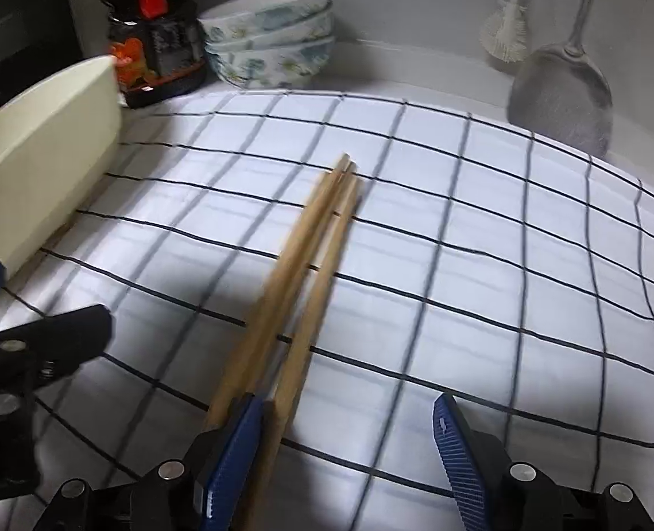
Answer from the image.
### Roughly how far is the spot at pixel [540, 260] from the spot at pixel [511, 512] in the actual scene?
About 148 millimetres.

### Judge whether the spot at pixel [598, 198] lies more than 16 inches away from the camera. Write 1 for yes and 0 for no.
0

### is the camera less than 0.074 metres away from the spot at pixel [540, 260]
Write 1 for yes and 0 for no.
0

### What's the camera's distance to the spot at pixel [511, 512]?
About 54 millimetres.

